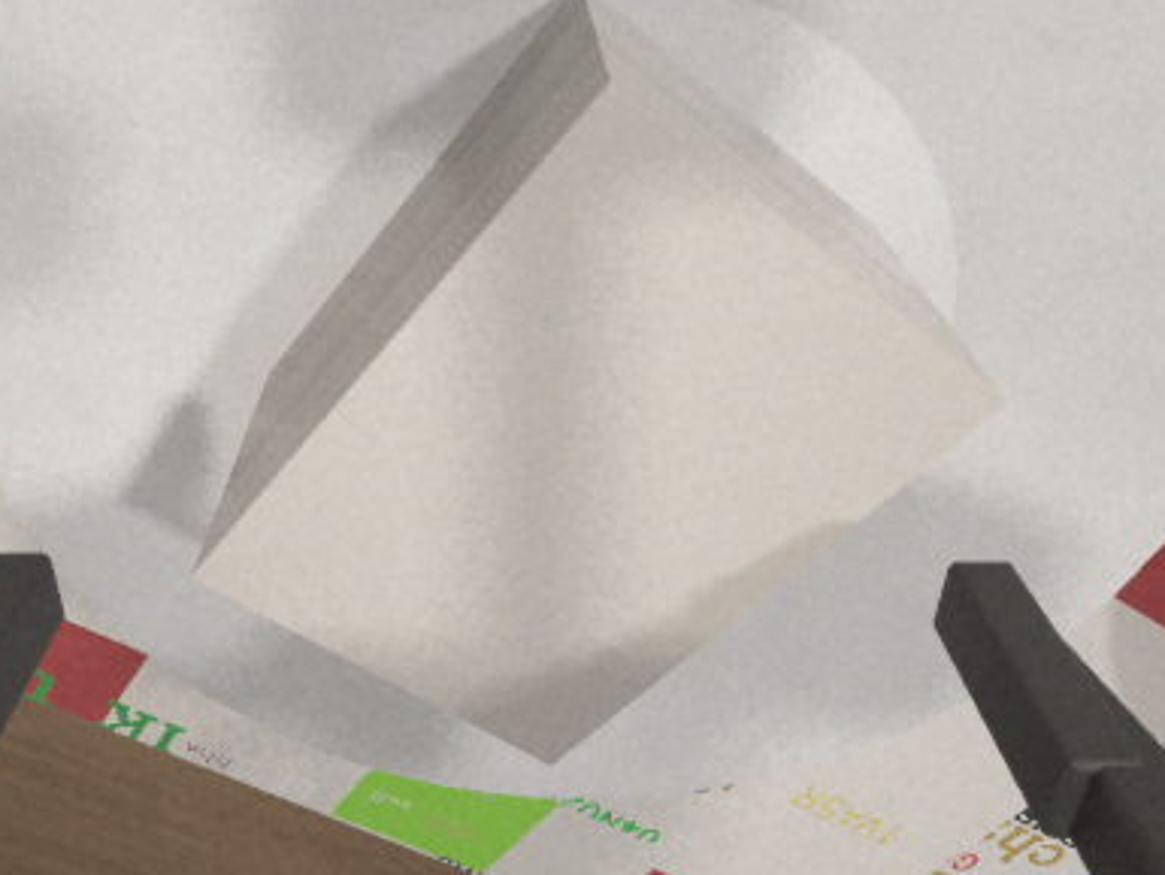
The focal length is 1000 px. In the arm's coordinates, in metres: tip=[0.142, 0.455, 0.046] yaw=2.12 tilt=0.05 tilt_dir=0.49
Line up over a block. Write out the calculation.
Block: at (585, 398)
Going straight down, the gripper lands at: (499, 501)
Offset right in the picture ≈ 0.009 m
Offset up in the picture ≈ 0.014 m
Picture right, in the arm's axes = (cos(yaw), sin(yaw)) = (cos(2.12), sin(2.12)) = (-0.522, 0.853)
Picture up, in the arm's axes = (-sin(yaw), cos(yaw)) = (-0.853, -0.522)
Move = offset right * picture right + offset up * picture up = 0.009 * (-0.522, 0.853) + 0.014 * (-0.853, -0.522) = (-0.017, 0.000) m
Goal = tip + move = (0.142, 0.455) + (-0.017, 0.000) = (0.125, 0.455) m
Length of the move = sqrt((-0.017)^2 + 0.000^2) = 0.017 m
Lined up already (within 0.02 m)? 0.017 < 0.02, so yes
